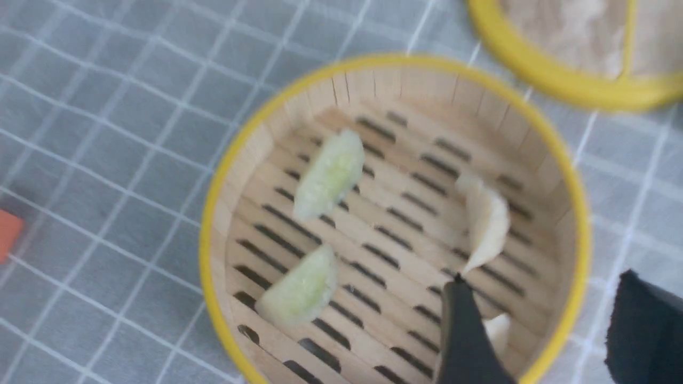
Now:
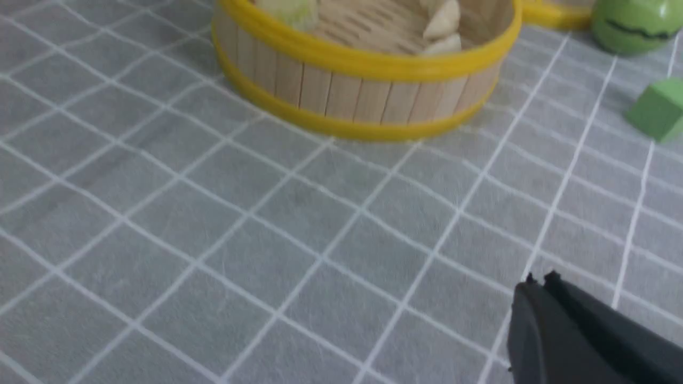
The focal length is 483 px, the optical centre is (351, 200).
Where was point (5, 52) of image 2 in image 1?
out of view
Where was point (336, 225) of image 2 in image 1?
out of view
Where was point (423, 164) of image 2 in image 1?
out of view
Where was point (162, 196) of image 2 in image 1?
out of view
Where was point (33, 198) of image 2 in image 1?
out of view
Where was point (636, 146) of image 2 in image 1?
out of view
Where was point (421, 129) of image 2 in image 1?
out of view
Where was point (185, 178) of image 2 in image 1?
out of view
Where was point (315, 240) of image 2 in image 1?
out of view
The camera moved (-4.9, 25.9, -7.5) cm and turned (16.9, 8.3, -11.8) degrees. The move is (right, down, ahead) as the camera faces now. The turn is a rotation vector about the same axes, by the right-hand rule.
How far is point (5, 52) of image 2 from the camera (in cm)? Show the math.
Match in image 1: out of view, so can't triangulate
Depth by eye ~ 31.6 cm
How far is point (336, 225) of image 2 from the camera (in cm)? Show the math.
Match in image 1: out of view, so can't triangulate
Depth by eye ~ 26.5 cm
